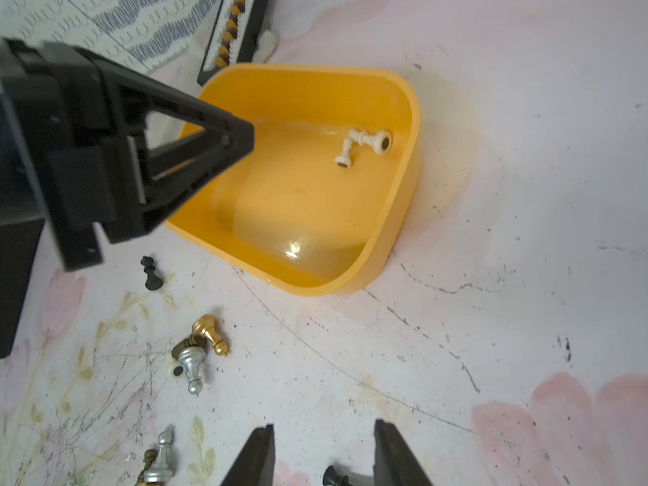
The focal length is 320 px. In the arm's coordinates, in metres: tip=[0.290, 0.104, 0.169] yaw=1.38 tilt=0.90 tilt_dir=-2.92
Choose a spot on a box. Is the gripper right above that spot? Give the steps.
Box: at (407, 177)
Going straight down, the gripper lands at: (420, 409)
Gap right in the image ≈ 0.015 m (as if seen from straight overhead; perspective puts the point's pixel left of the landing spot)
Gap up in the image ≈ 0.136 m
Image right, in the arm's axes = (cos(yaw), sin(yaw)) = (cos(1.38), sin(1.38)) = (0.190, 0.982)
Image up, in the arm's axes = (-sin(yaw), cos(yaw)) = (-0.982, 0.190)
Move = gap right × image right + gap up × image up = 0.015 × (0.190, 0.982) + 0.136 × (-0.982, 0.190) = (-0.131, 0.041) m
Target = tip + move = (0.290, 0.104) + (-0.131, 0.041) = (0.159, 0.145) m
Distance to move = √((-0.131)² + 0.041²) = 0.137 m
Lined up (within 0.02 m)? 0.137 ≥ 0.02, so no
